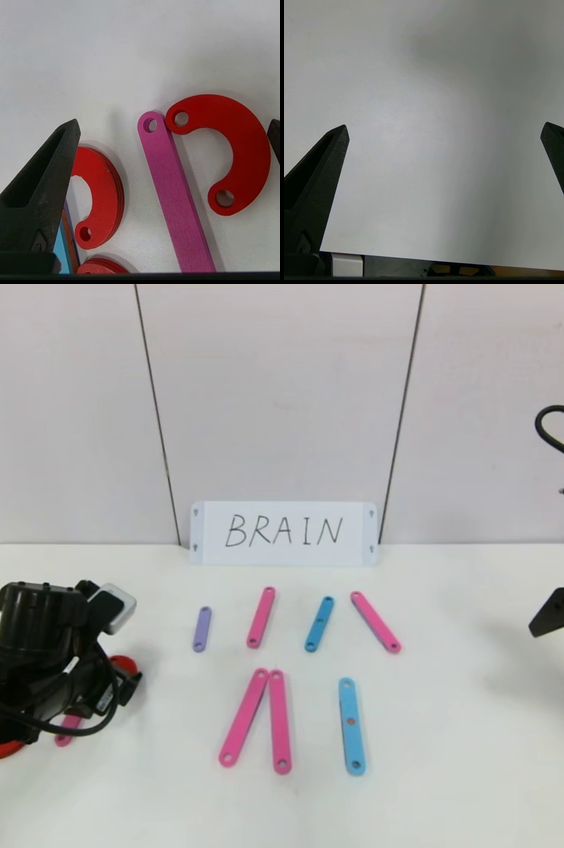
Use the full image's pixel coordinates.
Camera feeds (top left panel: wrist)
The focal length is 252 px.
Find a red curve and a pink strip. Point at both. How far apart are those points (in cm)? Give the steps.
Red curve: pixel (251, 150), depth: about 13.0 cm
Pink strip: pixel (174, 194), depth: about 14.4 cm
Gap in the image plane: about 4.7 cm
Depth gap = 14.4 - 13.0 = 1.4 cm
Distance = sqrt(gap in the image plane^2 + depth gap^2) = sqrt(4.7^2 + 1.4^2) = 4.9 cm
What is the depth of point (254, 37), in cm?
13.8
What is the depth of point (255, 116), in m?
0.131
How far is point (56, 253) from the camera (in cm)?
16.8
